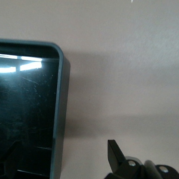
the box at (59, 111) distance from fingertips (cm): 4
